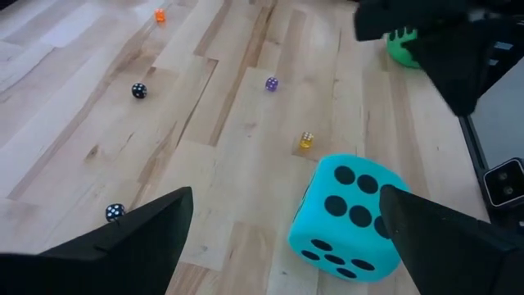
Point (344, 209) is 8.1 centimetres above the table.
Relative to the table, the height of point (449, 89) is 12.3 centimetres.
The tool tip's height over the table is 15.7 centimetres.
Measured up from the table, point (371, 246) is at 7.6 centimetres.
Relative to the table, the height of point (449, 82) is 12.7 centimetres.
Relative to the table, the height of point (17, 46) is 0.0 centimetres.
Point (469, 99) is 12.3 centimetres above the table.
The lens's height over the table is 25.6 centimetres.
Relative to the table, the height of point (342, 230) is 7.6 centimetres.
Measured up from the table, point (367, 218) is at 7.8 centimetres.
